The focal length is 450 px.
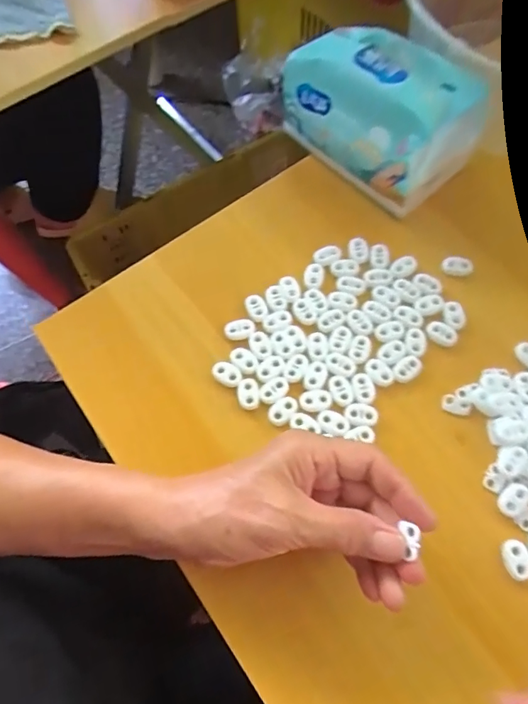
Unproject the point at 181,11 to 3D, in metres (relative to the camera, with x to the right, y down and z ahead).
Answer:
(-0.091, -0.374, 0.497)

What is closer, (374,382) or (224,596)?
(224,596)

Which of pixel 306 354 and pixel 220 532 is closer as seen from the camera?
pixel 220 532

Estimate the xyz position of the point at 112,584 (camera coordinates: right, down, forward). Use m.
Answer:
(-0.119, 0.183, 0.356)

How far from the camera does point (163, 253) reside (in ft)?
1.226

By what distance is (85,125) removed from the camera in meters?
0.645

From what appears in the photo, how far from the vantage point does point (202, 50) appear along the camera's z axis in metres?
1.113

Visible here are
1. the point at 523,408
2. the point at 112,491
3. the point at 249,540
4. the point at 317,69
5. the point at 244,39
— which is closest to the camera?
the point at 249,540

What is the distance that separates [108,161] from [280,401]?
106.4 cm

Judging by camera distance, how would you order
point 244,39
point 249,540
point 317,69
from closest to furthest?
point 249,540, point 317,69, point 244,39

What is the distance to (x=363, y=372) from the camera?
32.6 centimetres

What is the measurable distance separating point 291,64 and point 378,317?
0.214 metres

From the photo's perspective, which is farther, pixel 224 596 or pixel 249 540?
pixel 224 596

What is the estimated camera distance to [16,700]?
0.737 feet

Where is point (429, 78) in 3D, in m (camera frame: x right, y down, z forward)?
(0.120, -0.198, 0.327)

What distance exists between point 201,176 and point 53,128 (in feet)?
0.792

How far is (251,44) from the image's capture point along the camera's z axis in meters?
1.000

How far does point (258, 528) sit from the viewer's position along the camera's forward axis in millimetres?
229

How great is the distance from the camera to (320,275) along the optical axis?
0.356 metres

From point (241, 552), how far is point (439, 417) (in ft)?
0.551

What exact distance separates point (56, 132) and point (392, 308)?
56.7 centimetres

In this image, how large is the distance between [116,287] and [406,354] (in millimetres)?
233

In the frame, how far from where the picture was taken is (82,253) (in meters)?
0.779
